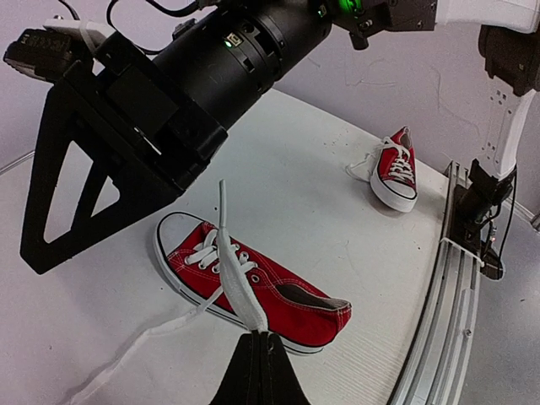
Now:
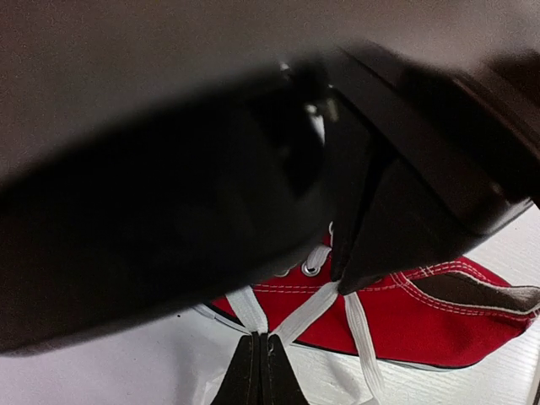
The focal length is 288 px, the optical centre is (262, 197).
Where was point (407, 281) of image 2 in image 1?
[272, 285]
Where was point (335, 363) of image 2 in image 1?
[235, 331]
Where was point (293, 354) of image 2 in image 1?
[214, 320]
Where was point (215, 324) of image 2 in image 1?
[179, 296]
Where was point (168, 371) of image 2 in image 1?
[147, 313]
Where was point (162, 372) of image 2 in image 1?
[144, 313]
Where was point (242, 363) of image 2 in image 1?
on the gripper
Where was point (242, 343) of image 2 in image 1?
on the gripper
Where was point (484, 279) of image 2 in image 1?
[313, 292]
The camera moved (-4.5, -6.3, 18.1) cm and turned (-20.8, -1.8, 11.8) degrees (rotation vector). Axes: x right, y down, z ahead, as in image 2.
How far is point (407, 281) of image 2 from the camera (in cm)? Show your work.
Match in image 1: (272, 285)
Lens distortion: too large to triangulate
Depth by eye: about 12.9 cm
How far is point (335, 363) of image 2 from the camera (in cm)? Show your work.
Match in image 1: (235, 331)
Lens distortion: too large to triangulate
Depth by eye: about 15.0 cm
